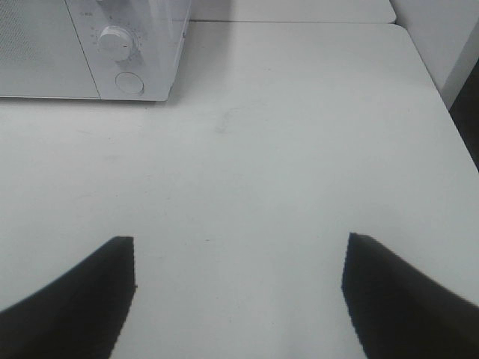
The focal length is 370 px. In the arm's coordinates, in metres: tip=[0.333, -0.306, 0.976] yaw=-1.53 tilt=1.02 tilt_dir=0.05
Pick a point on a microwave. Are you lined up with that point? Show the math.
Microwave: pixel (90, 45)
Spot straight below the gripper: below the picture
Error right in the picture ≈ -0.175 m
Error up in the picture ≈ 0.345 m
Picture right, in the arm's axes = (cos(yaw), sin(yaw)) = (cos(-1.53), sin(-1.53)) = (0.041, -0.999)
Picture up, in the arm's axes = (-sin(yaw), cos(yaw)) = (0.999, 0.041)
Move = error right · picture right + error up · picture up = -0.175 · (0.041, -0.999) + 0.345 · (0.999, 0.041) = (0.337, 0.189) m
Target = tip + move = (0.333, -0.306) + (0.337, 0.189) = (0.670, -0.117) m
Distance to move = √(0.337² + 0.189²) = 0.386 m
Lined up (within 0.02 m)? 0.386 ≥ 0.02, so no
